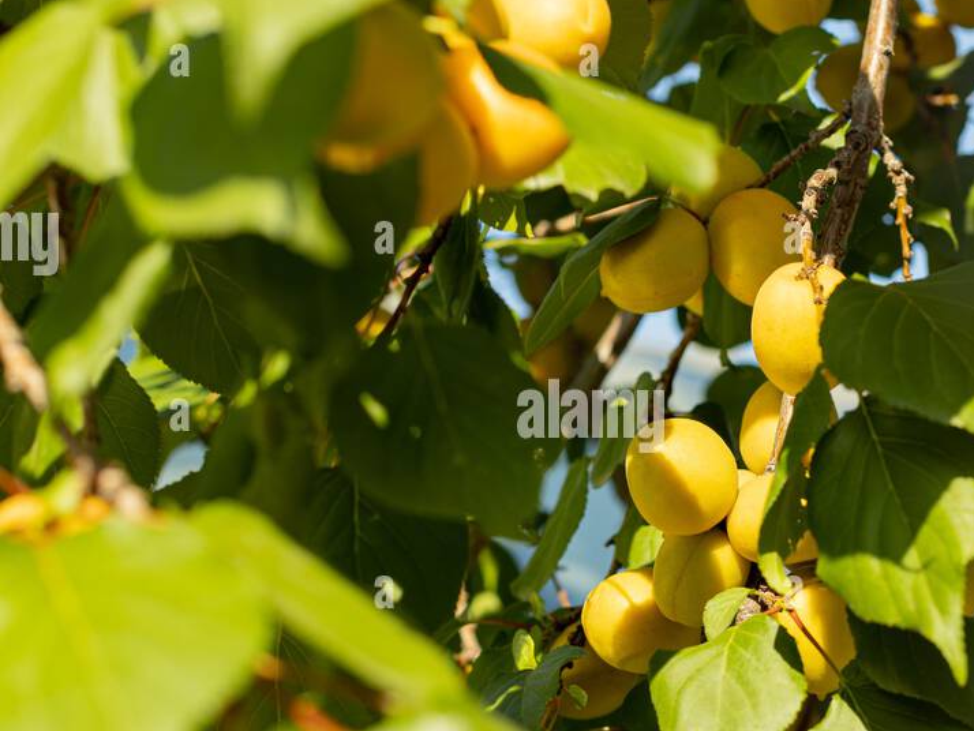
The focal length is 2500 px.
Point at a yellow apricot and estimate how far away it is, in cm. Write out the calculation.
Location: (385, 92)
Edge pixels: (358, 172), (412, 12)
Span in pixels = √((412 − 358)² + (172 − 12)²) = 169 px
True span ≈ 3.6 cm
Distance from the camera = focal length × true span / span in pixels = 2500 × 3.6 / 169 = 53.3 cm
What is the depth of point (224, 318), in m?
0.75
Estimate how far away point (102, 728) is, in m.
0.47
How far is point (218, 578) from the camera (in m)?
0.49
